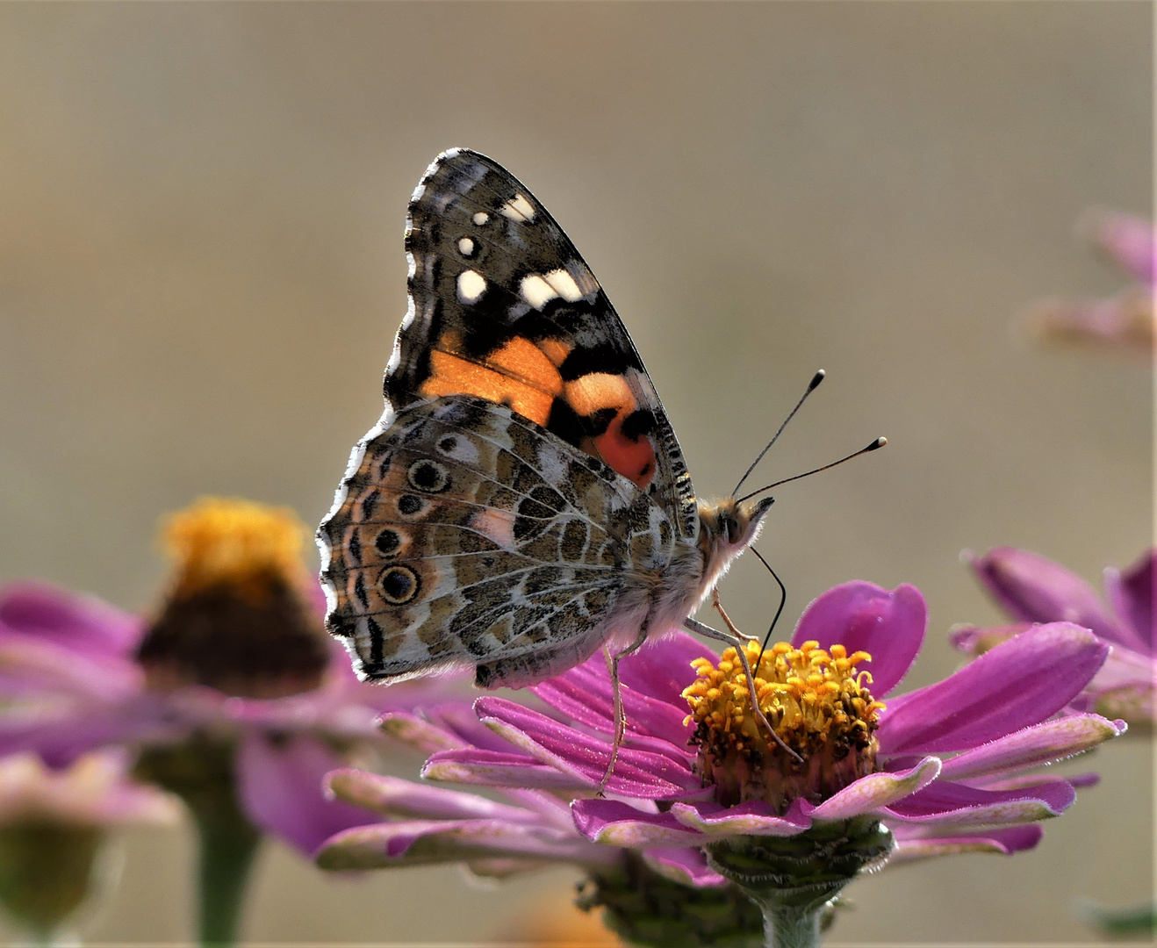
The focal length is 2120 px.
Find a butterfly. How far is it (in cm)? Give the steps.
Location: (513, 463)
Edges: (476, 153), (535, 681)
Apparent size = √((535 - 476)² + (681 - 153)²) = 531 px
Physical size ≈ 3.5 cm
Depth = focal length × physical size / apparent size = 2120 × 3.5 / 531 = 14.0 cm
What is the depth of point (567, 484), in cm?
14.1
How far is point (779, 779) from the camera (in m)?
0.126
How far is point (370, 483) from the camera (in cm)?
14.0
